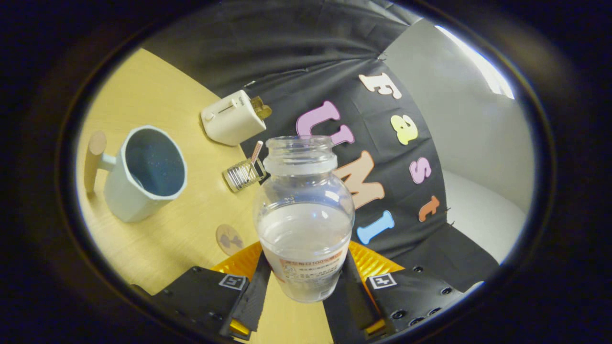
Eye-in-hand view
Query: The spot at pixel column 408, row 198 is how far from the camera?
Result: 953 mm.
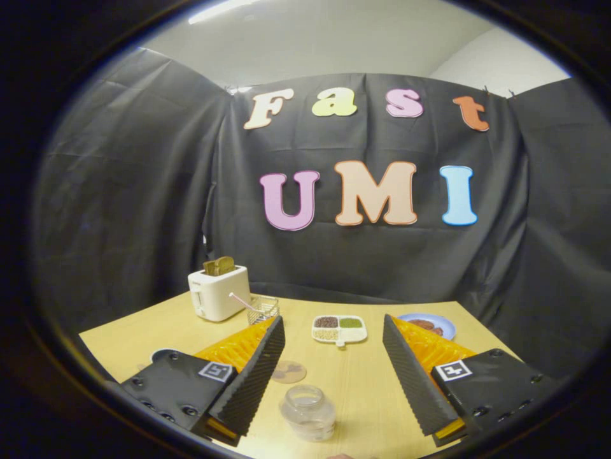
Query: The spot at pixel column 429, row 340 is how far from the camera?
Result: 85 mm.
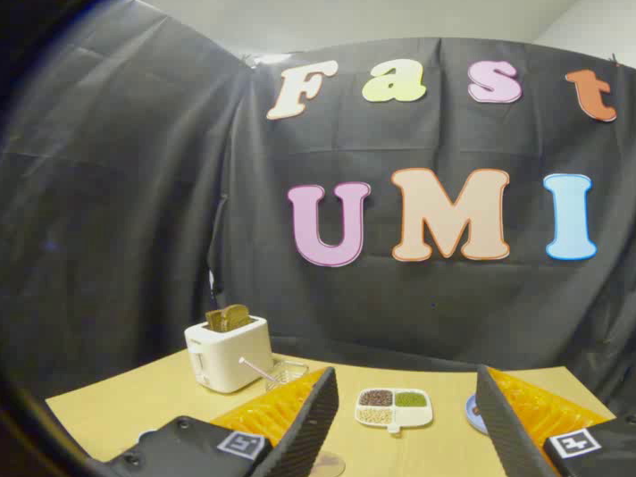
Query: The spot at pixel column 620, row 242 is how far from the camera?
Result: 472 mm.
